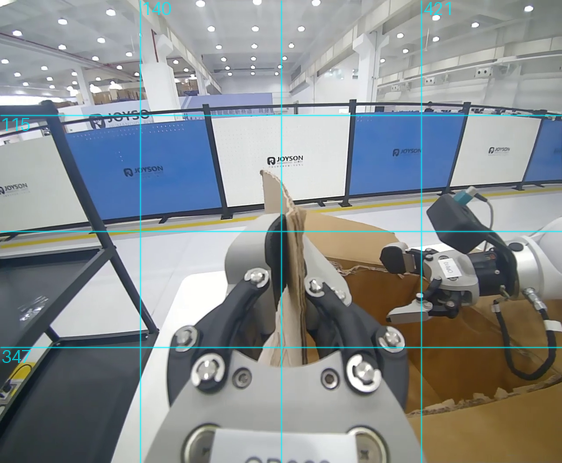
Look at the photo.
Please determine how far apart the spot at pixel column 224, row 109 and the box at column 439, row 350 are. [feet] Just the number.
7.9

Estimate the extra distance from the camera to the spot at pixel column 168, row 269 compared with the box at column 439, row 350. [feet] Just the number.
4.4

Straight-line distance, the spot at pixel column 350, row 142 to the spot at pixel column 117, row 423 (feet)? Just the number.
8.5

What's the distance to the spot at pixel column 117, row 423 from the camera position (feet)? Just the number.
1.5

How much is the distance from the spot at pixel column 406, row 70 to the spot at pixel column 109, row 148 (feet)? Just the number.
17.3

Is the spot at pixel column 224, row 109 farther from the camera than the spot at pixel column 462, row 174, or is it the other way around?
spot at pixel column 462, row 174

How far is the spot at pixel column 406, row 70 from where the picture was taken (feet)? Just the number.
13.3

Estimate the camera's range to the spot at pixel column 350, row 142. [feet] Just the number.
7.6

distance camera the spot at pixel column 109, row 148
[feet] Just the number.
6.4

